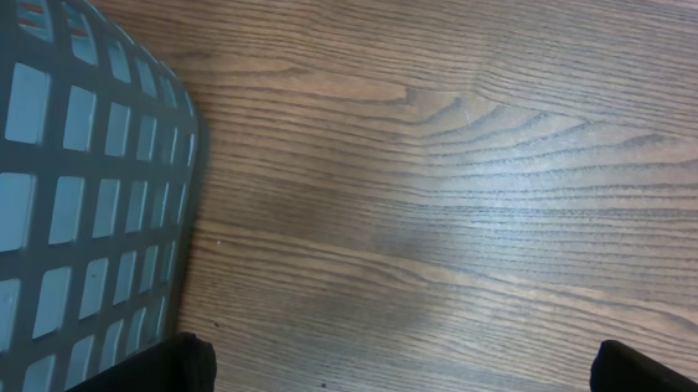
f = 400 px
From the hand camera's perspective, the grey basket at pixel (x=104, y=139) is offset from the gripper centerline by 27 mm up.
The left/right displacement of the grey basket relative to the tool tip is 122 mm to the left.
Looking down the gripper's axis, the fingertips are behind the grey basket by 93 mm.
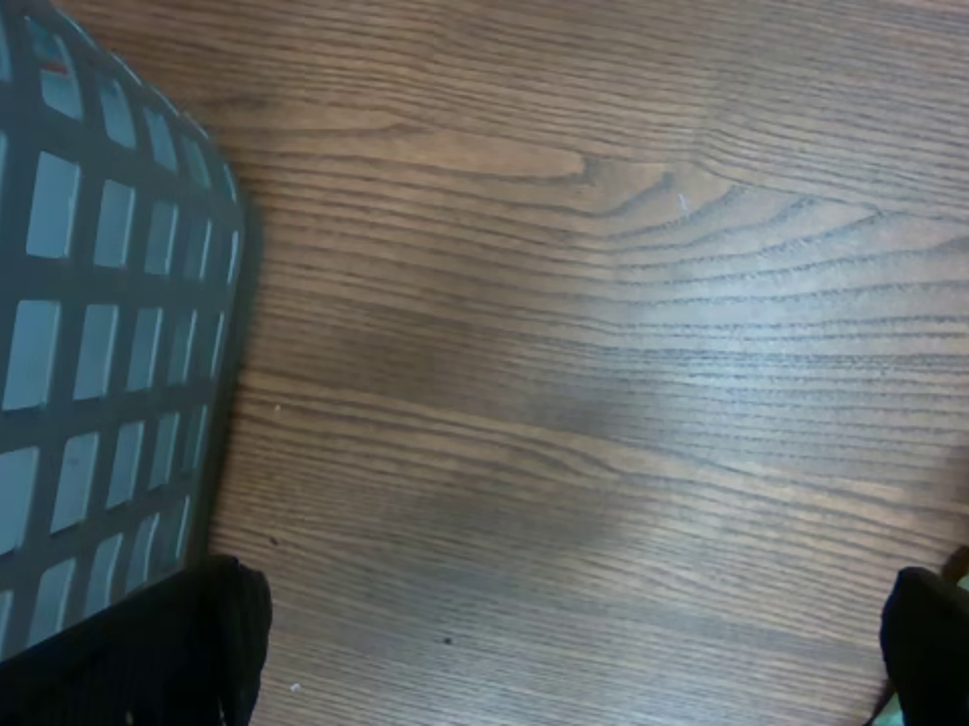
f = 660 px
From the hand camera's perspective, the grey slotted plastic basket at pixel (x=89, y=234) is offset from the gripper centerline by 29 mm up.
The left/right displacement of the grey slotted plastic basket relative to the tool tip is 121 mm to the left.
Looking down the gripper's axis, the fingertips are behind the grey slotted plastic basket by 92 mm.
